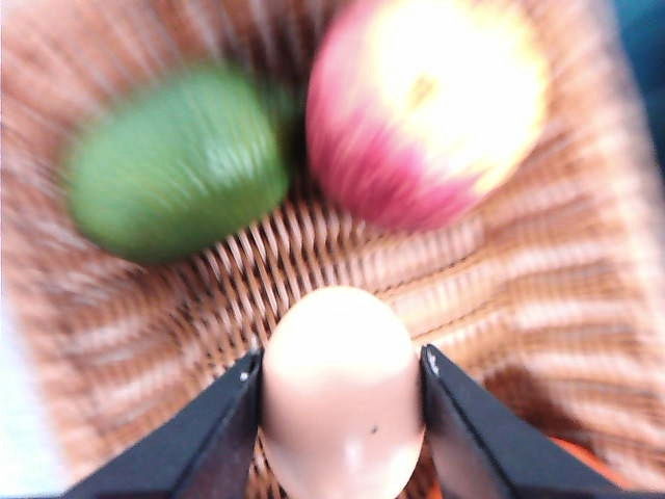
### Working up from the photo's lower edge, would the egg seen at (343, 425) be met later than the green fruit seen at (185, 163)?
no

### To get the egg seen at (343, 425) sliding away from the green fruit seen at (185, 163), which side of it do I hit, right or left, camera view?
left

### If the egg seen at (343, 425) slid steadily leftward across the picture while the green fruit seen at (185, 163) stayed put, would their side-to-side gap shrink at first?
yes

